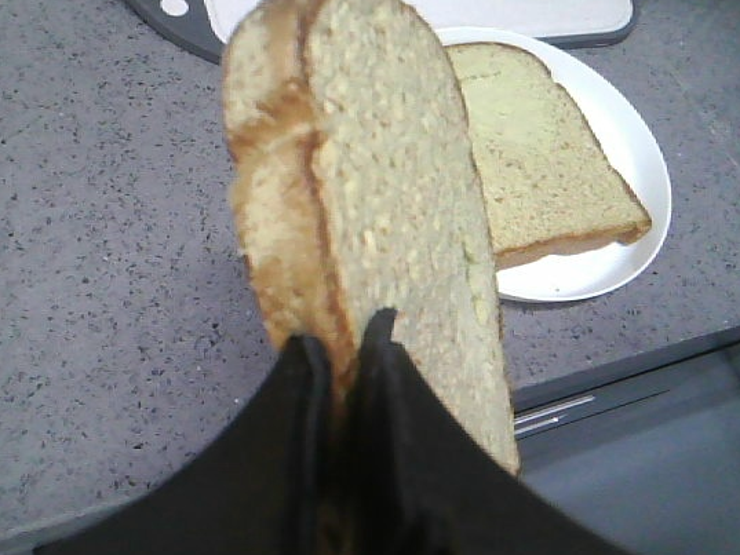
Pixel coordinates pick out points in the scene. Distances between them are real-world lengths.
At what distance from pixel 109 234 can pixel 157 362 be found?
0.067m

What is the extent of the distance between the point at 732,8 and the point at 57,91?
1.581ft

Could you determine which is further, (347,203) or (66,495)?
(66,495)

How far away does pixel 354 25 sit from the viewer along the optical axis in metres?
0.126

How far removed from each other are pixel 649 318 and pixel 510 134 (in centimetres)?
12.1

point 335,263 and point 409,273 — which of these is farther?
point 409,273

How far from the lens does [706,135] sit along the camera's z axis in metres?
0.440

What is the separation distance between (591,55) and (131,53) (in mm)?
294

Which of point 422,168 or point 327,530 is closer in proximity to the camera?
point 327,530

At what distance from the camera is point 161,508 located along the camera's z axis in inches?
2.68

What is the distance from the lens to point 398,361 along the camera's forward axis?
0.106 meters

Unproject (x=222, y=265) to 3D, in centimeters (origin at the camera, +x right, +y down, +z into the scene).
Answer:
(-7.0, -0.6, 31.8)

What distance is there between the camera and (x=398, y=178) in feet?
0.445

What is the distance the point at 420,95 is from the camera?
147 mm

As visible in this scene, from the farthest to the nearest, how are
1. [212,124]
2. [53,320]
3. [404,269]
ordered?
[212,124] > [53,320] > [404,269]

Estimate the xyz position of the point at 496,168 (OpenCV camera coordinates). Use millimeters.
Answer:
(66, -57, 352)

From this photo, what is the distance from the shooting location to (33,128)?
12.84 inches

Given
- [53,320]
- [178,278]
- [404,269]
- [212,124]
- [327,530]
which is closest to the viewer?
[327,530]

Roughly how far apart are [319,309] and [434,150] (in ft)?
0.180

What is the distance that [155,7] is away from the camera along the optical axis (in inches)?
14.52

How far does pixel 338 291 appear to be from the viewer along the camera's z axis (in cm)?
11.4

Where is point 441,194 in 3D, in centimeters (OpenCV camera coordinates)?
(1.6, -1.9, 15.3)

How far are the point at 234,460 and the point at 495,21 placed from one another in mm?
413
